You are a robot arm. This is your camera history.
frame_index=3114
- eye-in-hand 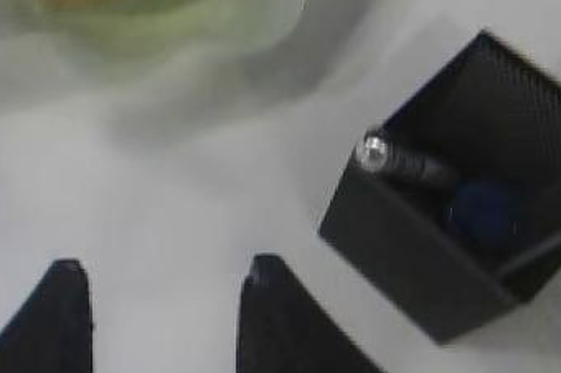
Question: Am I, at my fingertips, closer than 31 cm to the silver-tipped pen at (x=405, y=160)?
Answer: yes

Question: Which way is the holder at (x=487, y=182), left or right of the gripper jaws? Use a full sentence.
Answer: Horizontally, the holder at (x=487, y=182) is offset from the gripper to the right.

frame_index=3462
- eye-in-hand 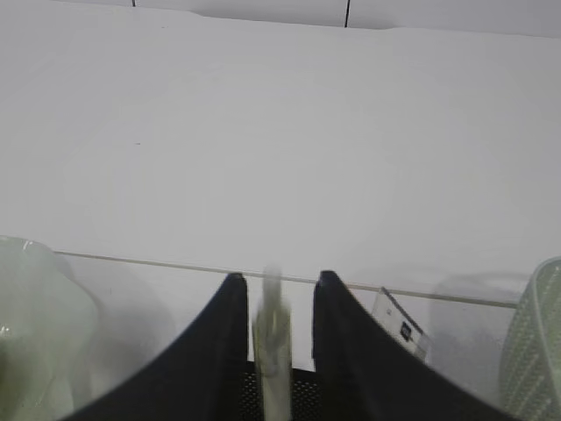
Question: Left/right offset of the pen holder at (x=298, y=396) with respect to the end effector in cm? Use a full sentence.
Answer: Seen from the wrist camera, the pen holder at (x=298, y=396) is offset from the fingertips by 1.0 cm to the right.

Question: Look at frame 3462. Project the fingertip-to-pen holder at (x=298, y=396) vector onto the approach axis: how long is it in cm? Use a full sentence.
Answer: The forward offset of the pen holder at (x=298, y=396) from the gripper's fingertips along the approach axis is 3.2 cm.

